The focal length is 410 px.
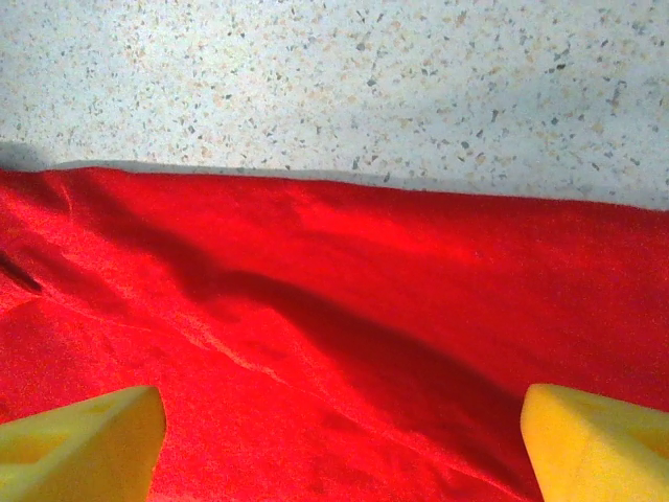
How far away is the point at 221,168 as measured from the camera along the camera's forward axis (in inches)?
8.38

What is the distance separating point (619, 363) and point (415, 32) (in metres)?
0.150

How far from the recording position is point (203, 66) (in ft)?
0.709

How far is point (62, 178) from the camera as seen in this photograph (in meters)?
0.241

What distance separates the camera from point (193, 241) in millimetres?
209

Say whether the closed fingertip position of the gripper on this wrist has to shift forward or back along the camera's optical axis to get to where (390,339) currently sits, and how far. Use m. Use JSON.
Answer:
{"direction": "forward", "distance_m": 0.077}

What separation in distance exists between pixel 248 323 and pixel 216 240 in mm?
46

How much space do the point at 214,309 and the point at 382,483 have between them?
0.110 metres

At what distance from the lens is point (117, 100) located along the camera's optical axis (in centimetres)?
24.1

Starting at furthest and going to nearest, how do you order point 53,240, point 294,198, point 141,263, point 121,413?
point 53,240 → point 141,263 → point 294,198 → point 121,413

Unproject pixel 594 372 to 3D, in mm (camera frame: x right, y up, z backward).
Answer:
(92, -42, -145)

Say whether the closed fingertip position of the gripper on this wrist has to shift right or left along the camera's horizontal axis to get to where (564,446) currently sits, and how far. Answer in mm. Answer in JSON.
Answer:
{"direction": "right", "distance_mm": 43}

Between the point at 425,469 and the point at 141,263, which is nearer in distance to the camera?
the point at 425,469

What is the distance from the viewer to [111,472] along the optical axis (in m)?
0.075

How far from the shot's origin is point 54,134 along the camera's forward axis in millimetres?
264

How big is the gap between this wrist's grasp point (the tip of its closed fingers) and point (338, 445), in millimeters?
109

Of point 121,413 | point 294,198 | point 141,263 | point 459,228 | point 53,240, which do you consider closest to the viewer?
point 121,413

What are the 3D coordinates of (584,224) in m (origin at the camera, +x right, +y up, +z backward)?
(0.086, 0.011, -0.140)

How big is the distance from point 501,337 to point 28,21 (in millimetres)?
347

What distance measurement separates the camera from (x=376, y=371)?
16.9cm

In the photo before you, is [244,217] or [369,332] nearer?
[369,332]

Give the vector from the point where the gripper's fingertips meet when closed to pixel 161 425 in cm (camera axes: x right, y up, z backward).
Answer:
(-4.2, -0.5, -0.1)

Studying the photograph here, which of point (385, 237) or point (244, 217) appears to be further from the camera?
point (244, 217)

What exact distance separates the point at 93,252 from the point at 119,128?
2.99 inches

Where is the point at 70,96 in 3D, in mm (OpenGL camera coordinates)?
(-169, 101, -258)

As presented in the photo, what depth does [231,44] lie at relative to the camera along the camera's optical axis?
0.684ft

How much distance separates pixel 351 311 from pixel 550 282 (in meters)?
0.078
